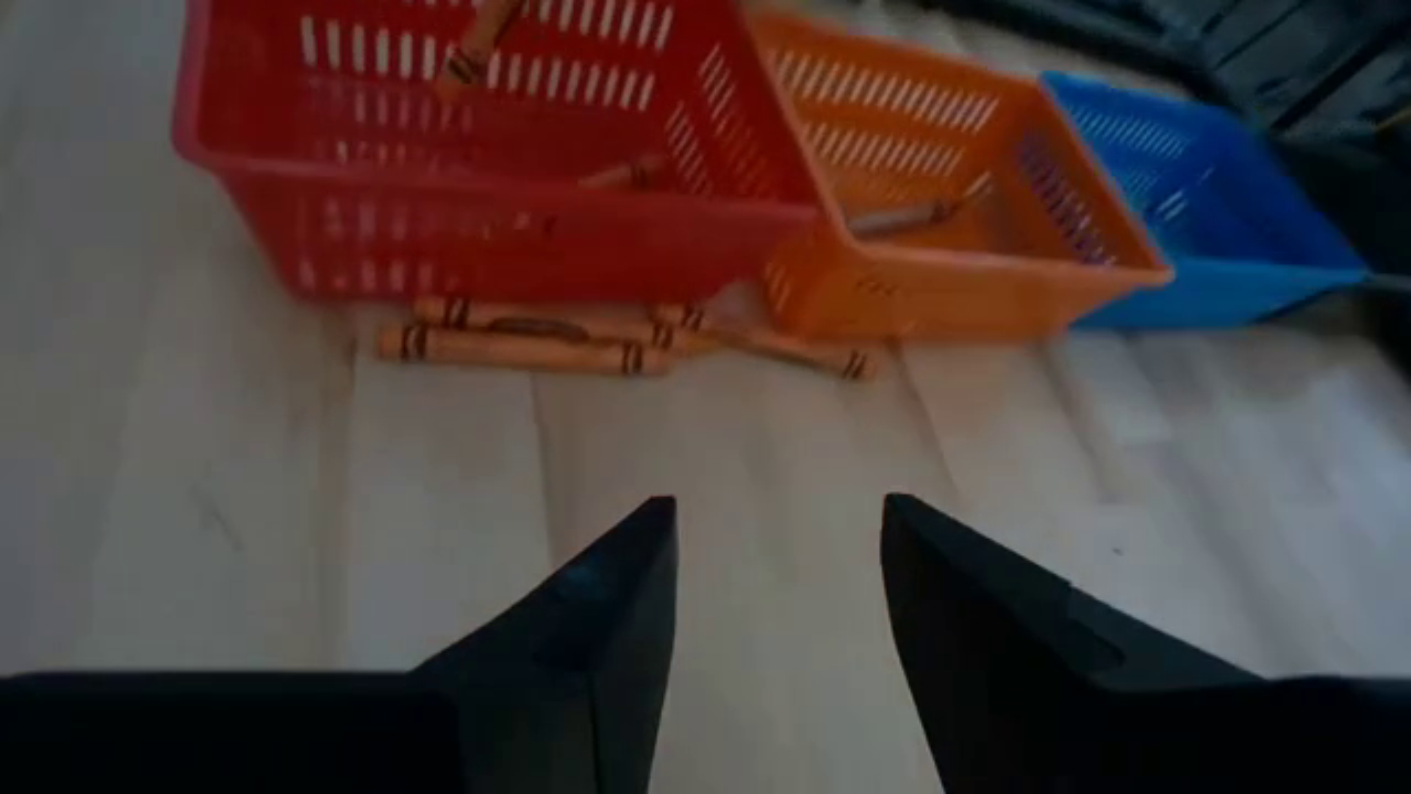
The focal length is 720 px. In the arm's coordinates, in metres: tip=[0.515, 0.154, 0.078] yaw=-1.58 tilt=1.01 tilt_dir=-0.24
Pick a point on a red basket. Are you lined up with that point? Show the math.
Red basket: at (408, 197)
Going straight down, the gripper lands at: (635, 661)
Error right in the image ≈ -0.073 m
Error up in the image ≈ 0.082 m
Image right, in the arm's axes = (cos(yaw), sin(yaw)) = (cos(-1.58), sin(-1.58)) = (-0.009, -1.000)
Image up, in the arm's axes = (-sin(yaw), cos(yaw)) = (1.000, -0.009)
Move = error right × image right + error up × image up = -0.073 × (-0.009, -1.000) + 0.082 × (1.000, -0.009) = (0.083, 0.072) m
Target = tip + move = (0.515, 0.154) + (0.083, 0.072) = (0.598, 0.226) m
Distance to move = √(0.083² + 0.072²) = 0.110 m
Lined up (within 0.02 m)? 0.110 ≥ 0.02, so no
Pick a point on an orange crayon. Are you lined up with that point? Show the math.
Orange crayon: at (408, 342)
Going straight down, the gripper lands at: (635, 661)
Error right in the image ≈ -0.070 m
Error up in the image ≈ 0.074 m
Image right, in the arm's axes = (cos(yaw), sin(yaw)) = (cos(-1.58), sin(-1.58)) = (-0.009, -1.000)
Image up, in the arm's axes = (-sin(yaw), cos(yaw)) = (1.000, -0.009)
Move = error right × image right + error up × image up = -0.070 × (-0.009, -1.000) + 0.074 × (1.000, -0.009) = (0.075, 0.069) m
Target = tip + move = (0.515, 0.154) + (0.075, 0.069) = (0.590, 0.223) m
Distance to move = √(0.075² + 0.069²) = 0.102 m
Lined up (within 0.02 m)? 0.102 ≥ 0.02, so no
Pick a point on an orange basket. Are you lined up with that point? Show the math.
Orange basket: at (929, 131)
Going straight down, the gripper lands at: (635, 661)
Error right in the image ≈ 0.108 m
Error up in the image ≈ 0.226 m
Image right, in the arm's axes = (cos(yaw), sin(yaw)) = (cos(-1.58), sin(-1.58)) = (-0.009, -1.000)
Image up, in the arm's axes = (-sin(yaw), cos(yaw)) = (1.000, -0.009)
Move = error right × image right + error up × image up = 0.108 × (-0.009, -1.000) + 0.226 × (1.000, -0.009) = (0.225, -0.110) m
Target = tip + move = (0.515, 0.154) + (0.225, -0.110) = (0.740, 0.044) m
Distance to move = √(0.225² + (-0.110)²) = 0.250 m
Lined up (within 0.02 m)? 0.250 ≥ 0.02, so no
